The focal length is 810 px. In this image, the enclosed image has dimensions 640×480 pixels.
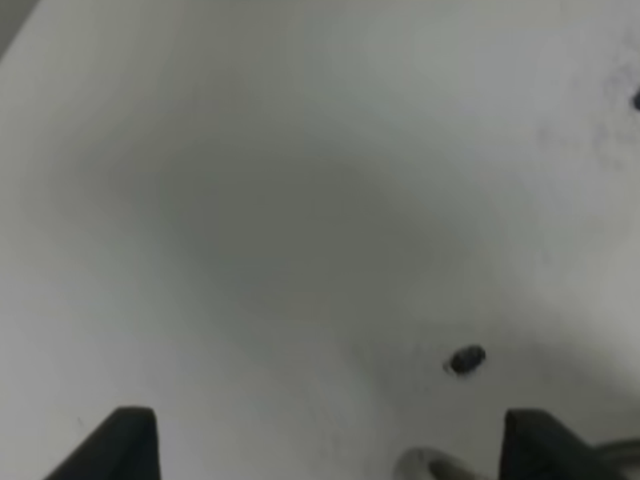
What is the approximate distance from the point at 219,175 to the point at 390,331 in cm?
7.7

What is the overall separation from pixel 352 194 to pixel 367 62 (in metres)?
0.043

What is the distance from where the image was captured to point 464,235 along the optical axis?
24.4 centimetres

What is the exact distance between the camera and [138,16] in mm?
284

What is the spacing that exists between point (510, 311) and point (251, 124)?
0.102 meters

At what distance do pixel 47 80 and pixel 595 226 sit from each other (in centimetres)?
19.3

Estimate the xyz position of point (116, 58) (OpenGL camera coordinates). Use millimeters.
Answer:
(-71, 64, -284)

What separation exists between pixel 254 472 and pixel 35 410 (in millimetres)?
82

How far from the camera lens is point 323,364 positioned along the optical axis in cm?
25.2

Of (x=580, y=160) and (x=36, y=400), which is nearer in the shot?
(x=580, y=160)

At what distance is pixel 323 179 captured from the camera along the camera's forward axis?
10.15 inches

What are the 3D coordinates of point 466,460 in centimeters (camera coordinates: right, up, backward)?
(4.2, -6.4, -23.7)

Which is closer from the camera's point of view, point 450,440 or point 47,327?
point 450,440

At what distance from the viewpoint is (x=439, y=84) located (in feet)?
0.825

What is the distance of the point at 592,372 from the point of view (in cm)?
23.0

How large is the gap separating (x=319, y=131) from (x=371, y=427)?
94 millimetres

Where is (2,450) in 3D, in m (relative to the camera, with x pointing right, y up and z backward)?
(-0.110, -0.072, -0.280)

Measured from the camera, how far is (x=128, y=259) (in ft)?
0.900

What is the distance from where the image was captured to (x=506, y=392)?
0.774 ft

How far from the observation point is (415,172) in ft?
0.819
